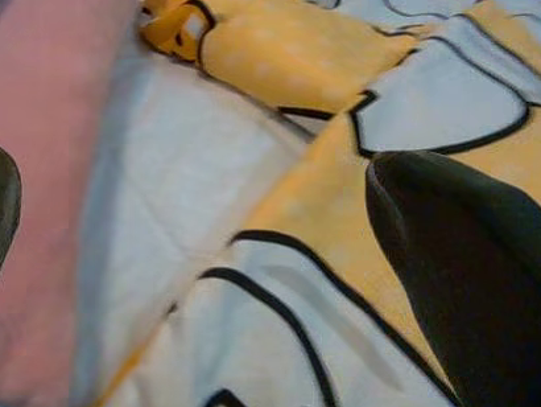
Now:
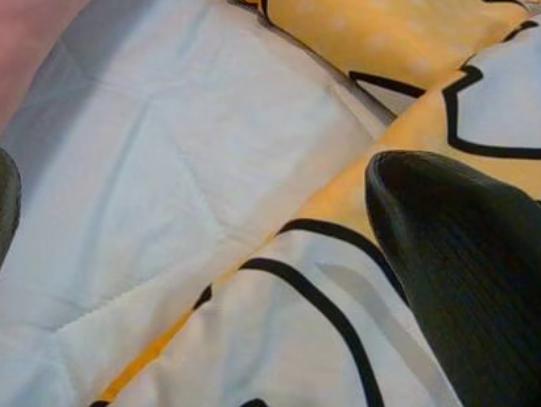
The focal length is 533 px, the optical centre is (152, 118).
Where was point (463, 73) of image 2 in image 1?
[362, 96]
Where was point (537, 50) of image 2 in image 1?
[421, 70]
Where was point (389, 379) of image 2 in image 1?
[328, 352]
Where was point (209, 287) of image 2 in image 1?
[173, 301]
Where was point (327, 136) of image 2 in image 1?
[265, 164]
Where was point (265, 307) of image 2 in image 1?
[222, 309]
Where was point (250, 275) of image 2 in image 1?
[207, 283]
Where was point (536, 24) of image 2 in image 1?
[419, 50]
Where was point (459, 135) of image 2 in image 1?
[364, 146]
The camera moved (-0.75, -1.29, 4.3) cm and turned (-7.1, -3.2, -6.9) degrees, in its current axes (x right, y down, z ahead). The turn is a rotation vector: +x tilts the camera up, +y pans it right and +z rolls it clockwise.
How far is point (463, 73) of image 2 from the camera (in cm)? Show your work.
Match in image 1: (362, 96)
Lens distortion: small
Corrected for the turn = (362, 96) rotated by (7.1, 3.2, 6.9) degrees = (405, 56)
Disparity in x = 405 - 463 = -58 px
Pixels from centre = 405 - 152 = 253 px
Depth = (focal length × move right - pixels from centre × move ahead) / disparity = (533 × (-0.75) - 253 × 4.3) / (-58) = (-399.75 - 1087.9) / (-58) = -1487.65 / (-58) = 25.6 cm
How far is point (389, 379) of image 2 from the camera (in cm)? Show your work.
Match in image 1: (328, 352)
Lens distortion: small
Corrected for the turn = (328, 352) rotated by (7.1, 3.2, 6.9) degrees = (327, 301)
Disparity in y = 301 - 379 = -78 px
Pixels from centre = 301 - 118 = 183 px
Depth = (focal length × move down - pixels from centre × move ahead) / disparity = (533 × (-1.29) - 183 × 4.3) / (-78) = (-687.57 - 786.9) / (-78) = -1474.47 / (-78) = 18.9 cm
